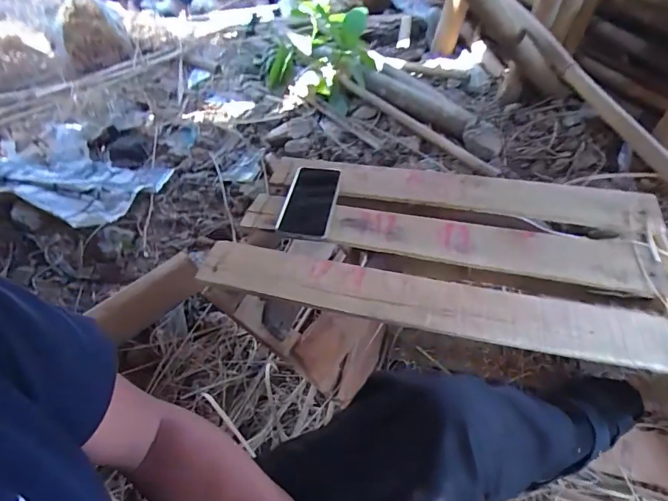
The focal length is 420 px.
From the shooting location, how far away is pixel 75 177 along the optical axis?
3.769 ft

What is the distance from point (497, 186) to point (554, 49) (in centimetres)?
81.1

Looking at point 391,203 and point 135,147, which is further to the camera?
point 135,147

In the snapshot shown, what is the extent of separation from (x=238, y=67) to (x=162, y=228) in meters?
0.84

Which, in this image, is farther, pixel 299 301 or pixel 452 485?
pixel 299 301

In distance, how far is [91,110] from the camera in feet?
4.44

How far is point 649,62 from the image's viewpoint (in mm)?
1237

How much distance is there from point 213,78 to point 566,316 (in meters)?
1.40

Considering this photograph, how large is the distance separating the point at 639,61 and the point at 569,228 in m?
0.98

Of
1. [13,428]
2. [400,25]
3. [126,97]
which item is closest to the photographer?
[13,428]

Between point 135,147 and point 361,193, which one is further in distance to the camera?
point 135,147

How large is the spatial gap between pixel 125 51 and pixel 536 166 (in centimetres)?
140.3

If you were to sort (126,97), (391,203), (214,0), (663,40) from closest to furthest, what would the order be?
(391,203) → (663,40) → (126,97) → (214,0)

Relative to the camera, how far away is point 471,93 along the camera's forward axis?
142.6 cm

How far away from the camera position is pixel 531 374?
29.73 inches

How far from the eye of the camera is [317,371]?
0.66m

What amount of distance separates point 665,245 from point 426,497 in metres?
0.53

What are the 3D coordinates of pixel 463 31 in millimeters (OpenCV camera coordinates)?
(515, -874, 1679)

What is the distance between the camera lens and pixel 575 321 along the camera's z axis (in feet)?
1.63

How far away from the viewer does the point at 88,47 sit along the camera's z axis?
4.673 feet

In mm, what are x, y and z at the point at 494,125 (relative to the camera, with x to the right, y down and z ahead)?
(485, -378, 1271)

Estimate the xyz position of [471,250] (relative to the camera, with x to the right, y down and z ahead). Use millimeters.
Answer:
(196, 1, 600)

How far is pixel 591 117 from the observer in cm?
134.0
